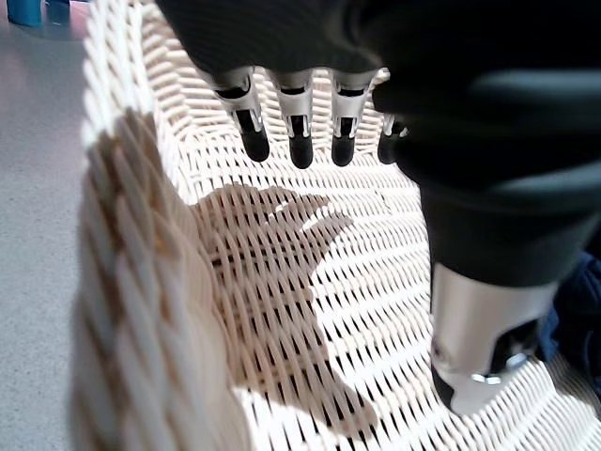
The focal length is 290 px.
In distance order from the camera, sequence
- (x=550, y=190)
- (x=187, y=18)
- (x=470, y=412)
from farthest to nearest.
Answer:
(x=470, y=412)
(x=187, y=18)
(x=550, y=190)

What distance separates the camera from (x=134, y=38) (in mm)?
100

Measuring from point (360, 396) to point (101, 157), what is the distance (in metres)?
0.121

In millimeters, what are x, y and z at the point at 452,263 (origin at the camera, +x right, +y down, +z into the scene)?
(30, 4, 62)

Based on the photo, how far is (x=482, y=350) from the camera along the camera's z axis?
68 millimetres

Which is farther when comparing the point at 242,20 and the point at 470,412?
the point at 470,412

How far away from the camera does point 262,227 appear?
0.502ft

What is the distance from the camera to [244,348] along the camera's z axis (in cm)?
11.4

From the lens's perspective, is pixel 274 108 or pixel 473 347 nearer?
pixel 473 347

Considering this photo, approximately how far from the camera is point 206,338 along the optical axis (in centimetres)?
9.0

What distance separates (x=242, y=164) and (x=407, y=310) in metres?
0.124

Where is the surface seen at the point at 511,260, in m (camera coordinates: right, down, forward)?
(0.037, 0.003, 0.054)

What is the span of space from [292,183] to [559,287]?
7.55 inches

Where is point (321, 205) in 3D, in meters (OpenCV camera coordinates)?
(0.009, -0.023, 0.183)

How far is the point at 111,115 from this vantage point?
0.073 meters

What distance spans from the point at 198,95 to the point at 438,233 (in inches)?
6.04

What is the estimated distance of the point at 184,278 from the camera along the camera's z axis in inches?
2.44

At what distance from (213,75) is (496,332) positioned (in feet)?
0.330

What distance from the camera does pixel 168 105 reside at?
15.0 centimetres

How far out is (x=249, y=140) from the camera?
0.441 ft

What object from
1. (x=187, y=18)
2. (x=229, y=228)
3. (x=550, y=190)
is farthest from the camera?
(x=229, y=228)

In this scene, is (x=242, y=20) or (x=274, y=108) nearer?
(x=242, y=20)

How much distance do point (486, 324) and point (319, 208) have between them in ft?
0.417
